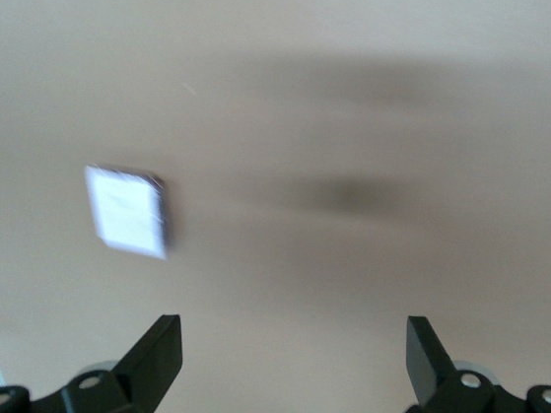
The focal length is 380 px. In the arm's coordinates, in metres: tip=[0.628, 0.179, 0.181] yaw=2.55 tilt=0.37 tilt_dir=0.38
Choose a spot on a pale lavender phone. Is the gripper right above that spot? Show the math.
Pale lavender phone: pixel (127, 212)
Where the gripper would land: (352, 168)
Error right in the image ≈ -0.234 m
Error up in the image ≈ -0.059 m
Image right, in the arm's axes = (cos(yaw), sin(yaw)) = (cos(2.55), sin(2.55)) = (-0.830, 0.558)
Image up, in the arm's axes = (-sin(yaw), cos(yaw)) = (-0.558, -0.830)
Move = error right * image right + error up * image up = -0.234 * (-0.830, 0.558) + (-0.059) * (-0.558, -0.830) = (0.227, -0.082) m
Goal = tip + move = (0.628, 0.179) + (0.227, -0.082) = (0.855, 0.097) m
Length of the move = sqrt(0.227^2 + (-0.082)^2) = 0.241 m
Lined up (within 0.02 m)? 0.241 >= 0.02, so no
